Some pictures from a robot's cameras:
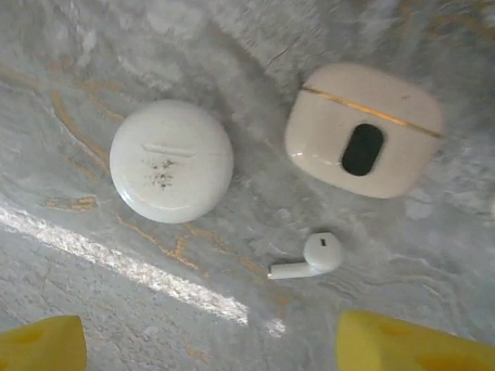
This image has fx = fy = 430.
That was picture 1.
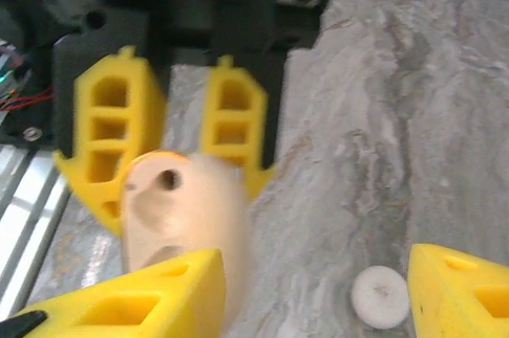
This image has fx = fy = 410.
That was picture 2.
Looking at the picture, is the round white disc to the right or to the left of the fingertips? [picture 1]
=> Left.
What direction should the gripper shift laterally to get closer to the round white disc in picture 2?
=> Right.
